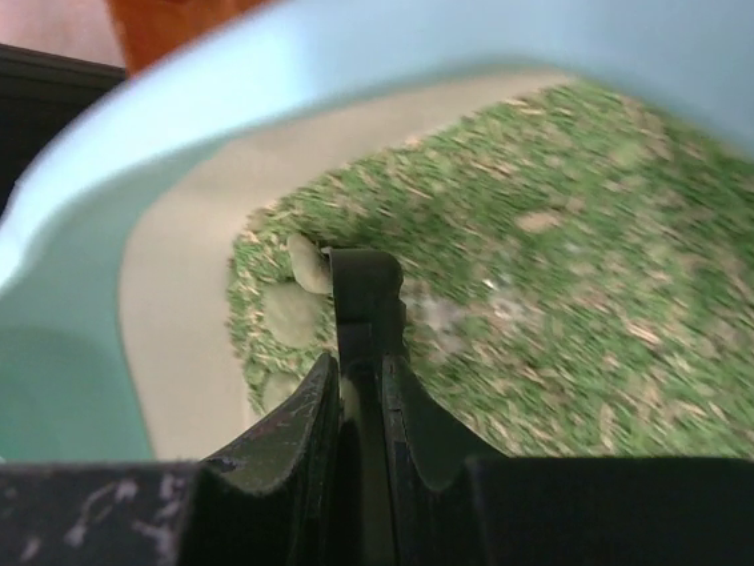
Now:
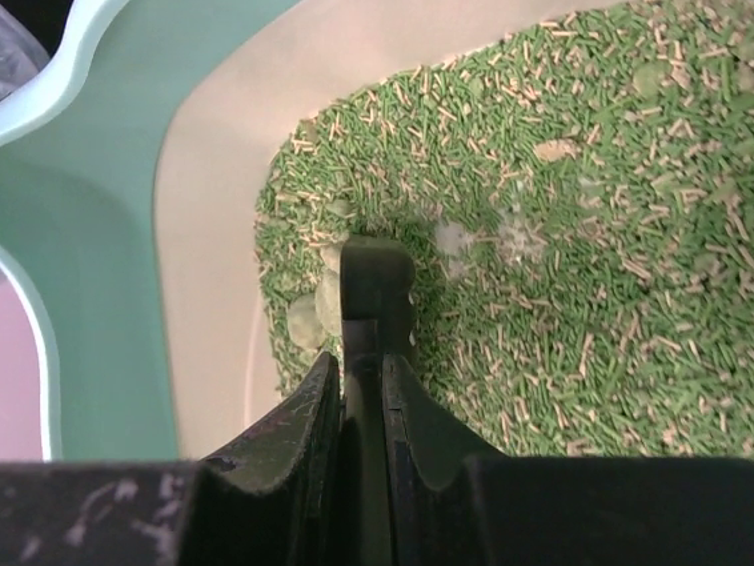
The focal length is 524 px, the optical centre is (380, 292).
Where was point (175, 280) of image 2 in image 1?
[155, 401]
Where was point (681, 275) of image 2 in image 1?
[693, 339]
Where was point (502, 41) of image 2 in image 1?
[467, 120]
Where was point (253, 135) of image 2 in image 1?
[213, 234]
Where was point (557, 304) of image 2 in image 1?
[567, 375]
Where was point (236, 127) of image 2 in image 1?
[194, 232]
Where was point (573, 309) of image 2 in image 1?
[586, 380]
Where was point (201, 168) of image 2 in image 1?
[163, 279]
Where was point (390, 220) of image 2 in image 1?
hidden
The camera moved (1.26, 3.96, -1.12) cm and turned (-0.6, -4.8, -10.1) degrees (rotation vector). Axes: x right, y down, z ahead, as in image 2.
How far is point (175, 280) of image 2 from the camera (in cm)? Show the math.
Same point in image 1: (155, 401)
Lens distortion: small
With the camera's turn undone = (155, 401) rotated by (0.6, 4.8, 10.1) degrees = (191, 356)
Shift in y = 356 - 280 = 76 px
Pixels from centre = 356 - 292 = 64 px
Depth = (focal length · move down - pixels from centre · move ahead) / shift = (524 · 3.96 - 64 · (-1.12)) / 76 = (2075.04 - (-71.68)) / 76 = 2146.72 / 76 = 28.2 cm
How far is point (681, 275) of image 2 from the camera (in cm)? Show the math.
Same point in image 1: (693, 339)
Lens distortion: small
With the camera's turn undone = (693, 339) rotated by (0.6, 4.8, 10.1) degrees = (741, 397)
Shift in y = 397 - 275 = 122 px
Pixels from centre = 397 - 292 = 105 px
Depth = (focal length · move down - pixels from centre · move ahead) / shift = (524 · 3.96 - 105 · (-1.12)) / 122 = (2075.04 - (-117.6)) / 122 = 2192.64 / 122 = 18.0 cm
